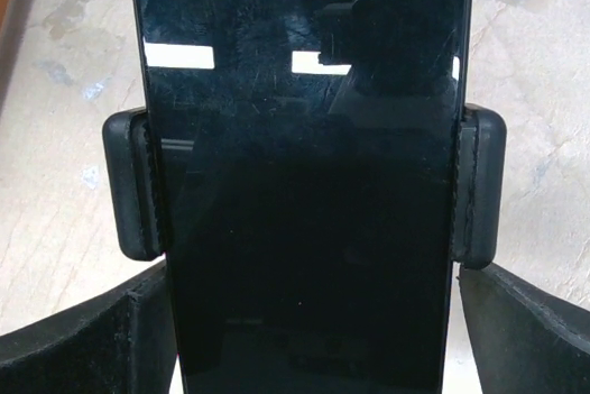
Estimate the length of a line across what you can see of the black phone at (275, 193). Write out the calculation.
Physical size ~ 6.5 cm
Opposite edges: (165, 193), (453, 193)
Apparent size = 453 - 165 = 288 px
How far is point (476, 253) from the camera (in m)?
0.106
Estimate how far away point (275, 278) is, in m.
0.116
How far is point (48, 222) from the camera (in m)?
0.389
